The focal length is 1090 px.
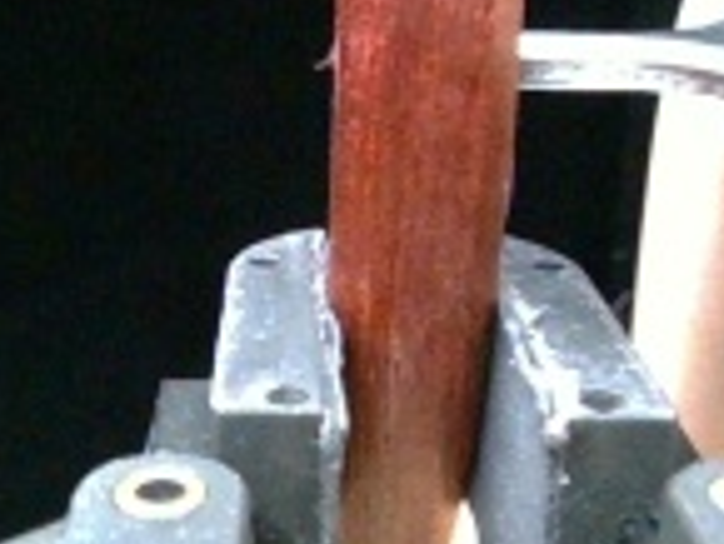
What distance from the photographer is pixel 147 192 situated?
1.144m

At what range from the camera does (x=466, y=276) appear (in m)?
0.088

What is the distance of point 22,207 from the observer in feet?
3.523

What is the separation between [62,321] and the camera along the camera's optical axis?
1.147 meters

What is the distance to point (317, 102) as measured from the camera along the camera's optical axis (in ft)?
4.005

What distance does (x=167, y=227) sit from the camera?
117.5cm

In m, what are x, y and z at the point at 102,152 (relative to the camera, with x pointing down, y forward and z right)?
(-0.124, 1.100, -0.269)

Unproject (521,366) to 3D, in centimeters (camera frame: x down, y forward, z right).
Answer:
(0.7, 8.5, 1.2)

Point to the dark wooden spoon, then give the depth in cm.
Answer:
(421, 142), 8.4 cm

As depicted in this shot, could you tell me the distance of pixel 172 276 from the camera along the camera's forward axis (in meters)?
1.202

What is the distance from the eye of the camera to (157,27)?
1.080 meters

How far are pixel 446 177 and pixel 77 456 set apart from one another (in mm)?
1208

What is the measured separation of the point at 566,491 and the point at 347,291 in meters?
0.024
